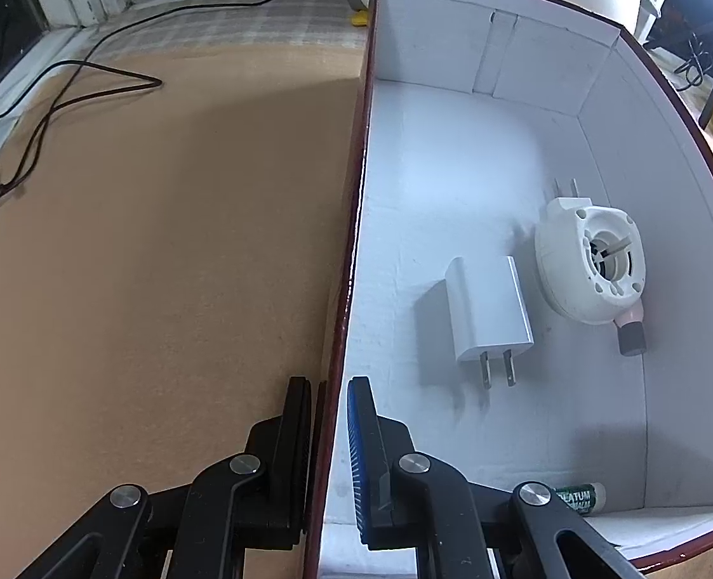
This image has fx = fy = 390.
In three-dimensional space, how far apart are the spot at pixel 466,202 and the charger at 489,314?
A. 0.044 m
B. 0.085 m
B
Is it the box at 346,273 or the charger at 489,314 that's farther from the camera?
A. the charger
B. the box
A
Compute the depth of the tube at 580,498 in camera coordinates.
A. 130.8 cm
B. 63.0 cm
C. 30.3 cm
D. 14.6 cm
D
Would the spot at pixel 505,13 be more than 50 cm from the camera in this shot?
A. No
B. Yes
A
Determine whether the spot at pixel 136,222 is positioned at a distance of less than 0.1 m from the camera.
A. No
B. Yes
A
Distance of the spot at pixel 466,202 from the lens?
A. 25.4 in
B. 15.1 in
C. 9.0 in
C
